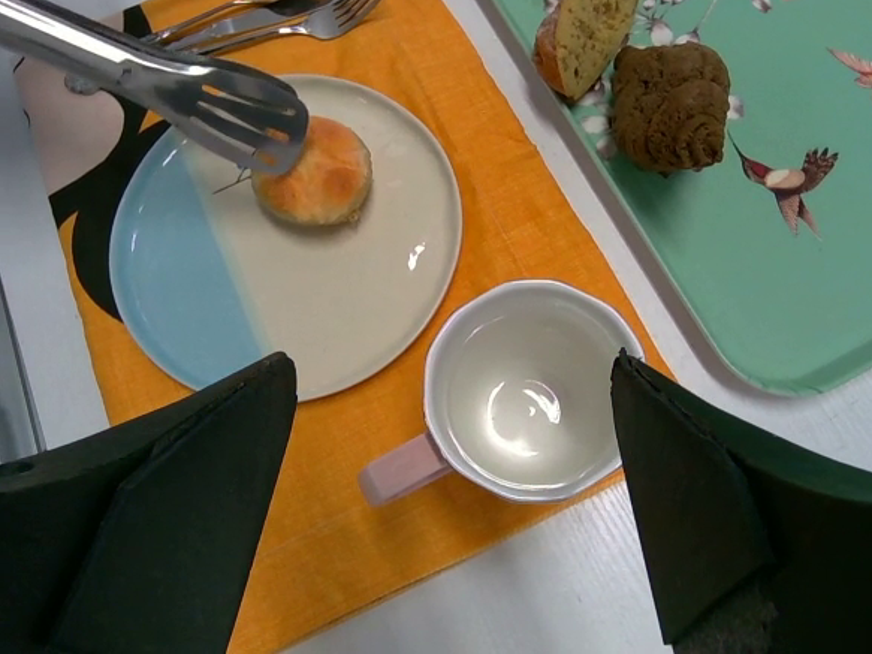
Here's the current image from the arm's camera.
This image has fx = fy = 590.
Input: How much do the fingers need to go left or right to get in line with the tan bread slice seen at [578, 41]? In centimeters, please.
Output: right 6.2 centimeters
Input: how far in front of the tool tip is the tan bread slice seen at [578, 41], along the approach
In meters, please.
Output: about 0.246 meters
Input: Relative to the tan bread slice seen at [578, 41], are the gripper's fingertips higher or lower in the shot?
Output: lower
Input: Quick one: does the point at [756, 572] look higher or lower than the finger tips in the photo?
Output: lower
